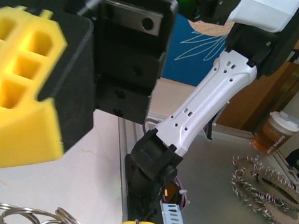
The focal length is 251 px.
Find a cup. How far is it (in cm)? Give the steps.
Location: (274, 131)
Opposite edges: (264, 153), (288, 115)
Size in pixels = sqrt((288 - 264)^2 + (153 - 115)^2) = 45 px
Real size ≈ 14.0 cm
Depth = focal length * real size / size in pixels = 251 * 14.0 / 45 = 78.1 cm
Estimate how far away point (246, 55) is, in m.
0.401
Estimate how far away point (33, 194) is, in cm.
45.8
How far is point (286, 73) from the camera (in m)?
0.970
